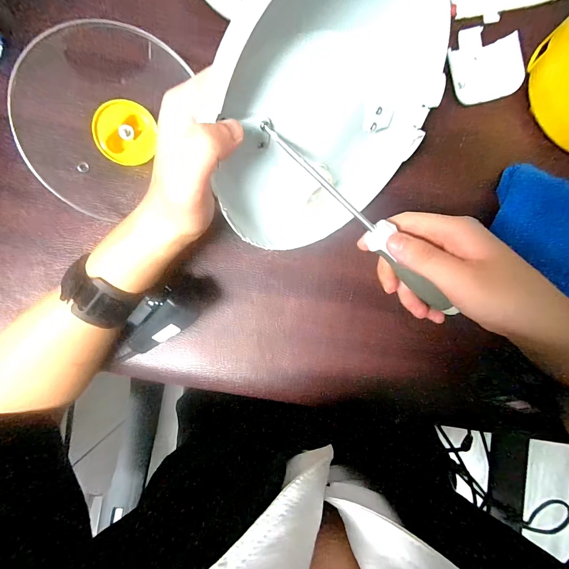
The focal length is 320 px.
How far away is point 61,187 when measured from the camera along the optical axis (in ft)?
1.047

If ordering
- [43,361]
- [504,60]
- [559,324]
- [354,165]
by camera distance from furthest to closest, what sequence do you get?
[504,60] → [354,165] → [43,361] → [559,324]

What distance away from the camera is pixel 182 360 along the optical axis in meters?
0.316

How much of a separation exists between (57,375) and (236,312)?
0.158 m

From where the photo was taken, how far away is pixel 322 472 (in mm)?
203

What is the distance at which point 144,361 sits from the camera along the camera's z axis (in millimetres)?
311

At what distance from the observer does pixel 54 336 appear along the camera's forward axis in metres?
0.261

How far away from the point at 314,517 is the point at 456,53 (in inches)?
17.79

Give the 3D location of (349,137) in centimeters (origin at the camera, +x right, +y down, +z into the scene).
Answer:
(6.1, -13.8, 30.0)

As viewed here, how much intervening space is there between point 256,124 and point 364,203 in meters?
0.157

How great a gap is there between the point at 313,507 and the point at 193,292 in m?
0.213

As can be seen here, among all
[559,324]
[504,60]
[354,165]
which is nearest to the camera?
[559,324]

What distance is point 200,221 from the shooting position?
0.659 feet

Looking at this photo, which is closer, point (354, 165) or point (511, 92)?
point (354, 165)

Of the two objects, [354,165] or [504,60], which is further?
[504,60]

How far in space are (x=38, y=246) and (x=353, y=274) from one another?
315 mm

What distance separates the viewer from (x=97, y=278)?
0.226 meters

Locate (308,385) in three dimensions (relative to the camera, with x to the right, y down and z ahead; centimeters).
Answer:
(2.4, 10.2, 32.4)

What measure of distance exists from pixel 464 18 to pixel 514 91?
0.345ft

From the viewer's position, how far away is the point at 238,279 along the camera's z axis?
0.324 m

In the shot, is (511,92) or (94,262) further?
(511,92)

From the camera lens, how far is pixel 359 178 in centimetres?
32.0

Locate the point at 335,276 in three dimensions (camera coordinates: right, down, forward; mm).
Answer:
(53, -8, 331)
